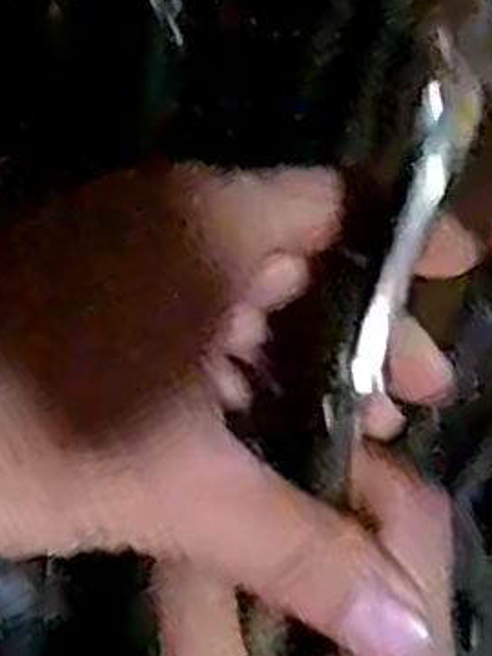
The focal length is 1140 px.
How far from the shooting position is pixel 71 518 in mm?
223

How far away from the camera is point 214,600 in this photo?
0.927 feet

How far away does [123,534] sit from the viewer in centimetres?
22.6

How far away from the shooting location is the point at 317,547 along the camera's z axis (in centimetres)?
22.9

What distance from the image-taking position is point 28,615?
69.4 centimetres

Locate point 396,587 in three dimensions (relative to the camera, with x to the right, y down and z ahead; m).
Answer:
(0.030, 0.052, 0.232)

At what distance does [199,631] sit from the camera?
11.05 inches

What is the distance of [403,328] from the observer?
0.297 m

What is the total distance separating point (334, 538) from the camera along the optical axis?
0.755 ft

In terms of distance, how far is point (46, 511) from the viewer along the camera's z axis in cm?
22.2
